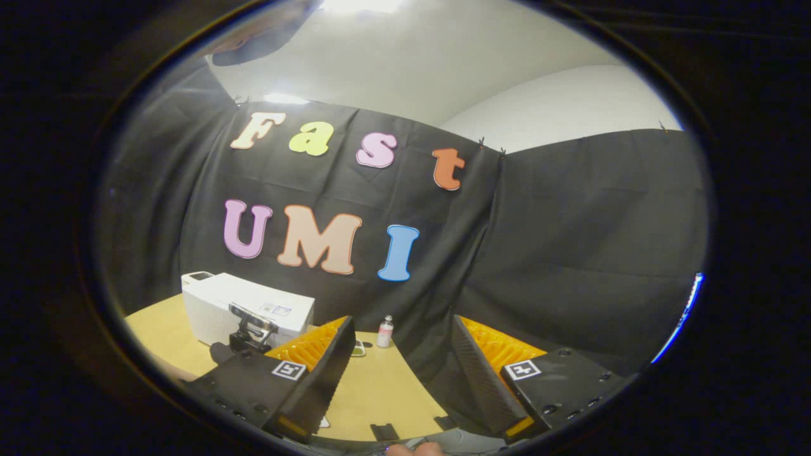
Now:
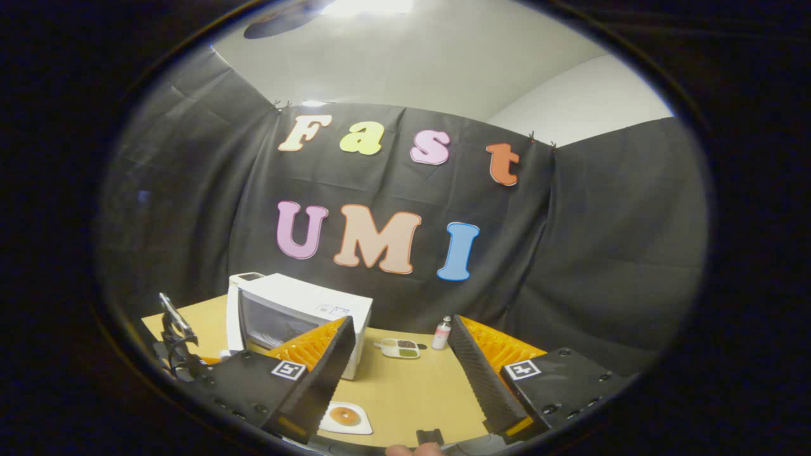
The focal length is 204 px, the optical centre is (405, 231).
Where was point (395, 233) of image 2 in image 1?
[336, 234]
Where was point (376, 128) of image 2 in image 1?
[325, 128]
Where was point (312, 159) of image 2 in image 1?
[261, 158]
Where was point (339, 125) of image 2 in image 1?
[291, 124]
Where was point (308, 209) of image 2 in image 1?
[253, 208]
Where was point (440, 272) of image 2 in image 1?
[380, 273]
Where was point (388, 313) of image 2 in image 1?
[329, 312]
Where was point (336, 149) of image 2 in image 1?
[284, 149]
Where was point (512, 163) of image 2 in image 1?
[457, 168]
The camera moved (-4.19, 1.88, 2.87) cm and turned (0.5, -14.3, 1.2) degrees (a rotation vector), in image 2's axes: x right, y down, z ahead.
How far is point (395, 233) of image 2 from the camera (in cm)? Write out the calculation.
In image 1: (336, 234)
Lens distortion: small
Without the rotation = (336, 234) rotated by (-0.5, 14.3, -1.2) degrees = (389, 236)
Disparity in x = 389 - 395 = -6 px, too small to triangulate
Estimated depth ~ 94.9 cm
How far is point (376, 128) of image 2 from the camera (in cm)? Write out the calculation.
In image 1: (325, 128)
Lens distortion: too large to triangulate
Estimated depth ~ 95.8 cm
